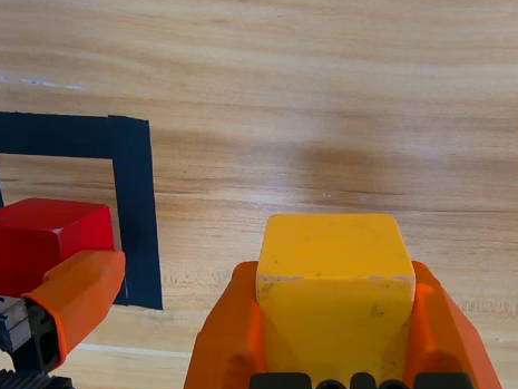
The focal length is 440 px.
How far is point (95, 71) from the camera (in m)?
0.198
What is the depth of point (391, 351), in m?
0.119
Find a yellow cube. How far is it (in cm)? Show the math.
Position in the image: (336, 272)
Opposite edges: (257, 300), (412, 300)
Apparent span = 412 - 257 = 155 px
Actual span: about 4.0 cm
Distance from the camera = focal length * actual span / apparent span = 440 * 4.0 / 155 = 11.4 cm
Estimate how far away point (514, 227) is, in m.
0.213
